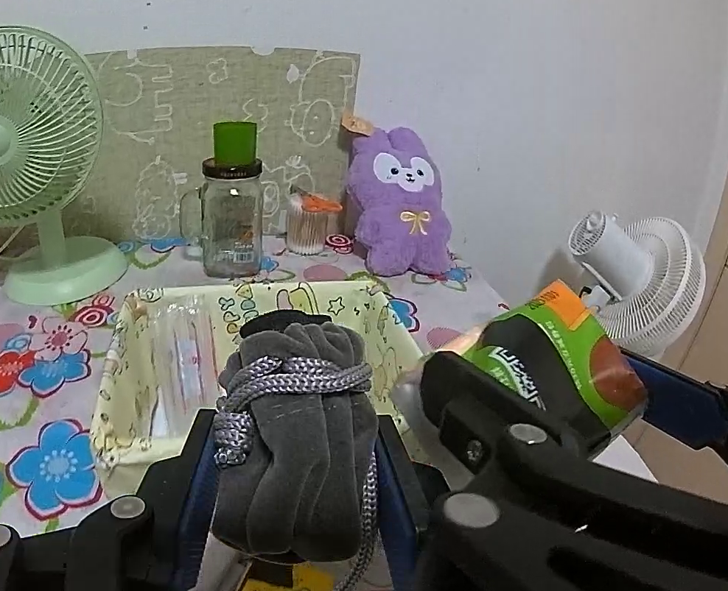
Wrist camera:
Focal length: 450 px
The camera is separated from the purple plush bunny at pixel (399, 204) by fifty-eight centimetres.
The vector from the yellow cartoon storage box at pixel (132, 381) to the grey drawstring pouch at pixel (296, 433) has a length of twenty-one centimetres.
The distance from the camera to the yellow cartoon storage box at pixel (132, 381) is twenty-six centimetres.
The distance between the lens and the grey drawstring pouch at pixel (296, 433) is nine centimetres.
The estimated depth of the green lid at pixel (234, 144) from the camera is forty-seven centimetres.
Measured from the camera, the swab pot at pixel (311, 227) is sixty centimetres away.
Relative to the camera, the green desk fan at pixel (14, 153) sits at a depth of thirty-one centimetres.
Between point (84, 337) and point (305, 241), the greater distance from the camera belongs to point (305, 241).
